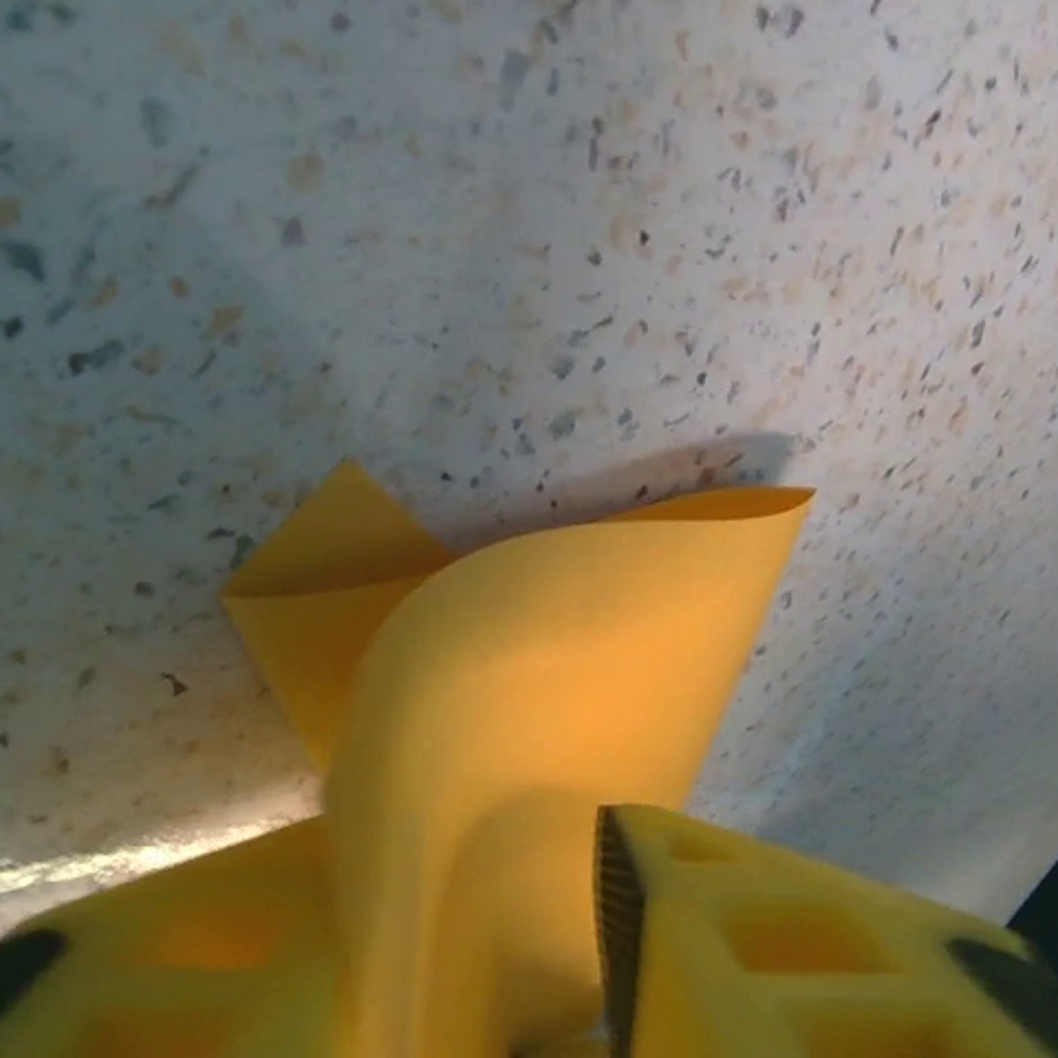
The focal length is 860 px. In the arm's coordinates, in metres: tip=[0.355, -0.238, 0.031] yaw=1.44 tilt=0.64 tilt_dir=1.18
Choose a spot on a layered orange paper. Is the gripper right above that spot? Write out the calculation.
Layered orange paper: pixel (508, 688)
Spot straight below the gripper: (471, 803)
Gap right in the picture ≈ 0.008 m
Gap up in the picture ≈ 0.011 m
Picture right, in the arm's axes = (cos(yaw), sin(yaw)) = (cos(1.44), sin(1.44)) = (0.130, 0.991)
Picture up, in the arm's axes = (-sin(yaw), cos(yaw)) = (-0.991, 0.130)
Move = gap right * picture right + gap up * picture up = 0.008 * (0.130, 0.991) + 0.011 * (-0.991, 0.130) = (-0.010, 0.009) m
New position = tip + move = (0.355, -0.238) + (-0.010, 0.009) = (0.345, -0.229) m
Length of the move = sqrt((-0.010)^2 + 0.009^2) = 0.013 m
Lined up (within 0.02 m)? 0.013 < 0.02, so yes
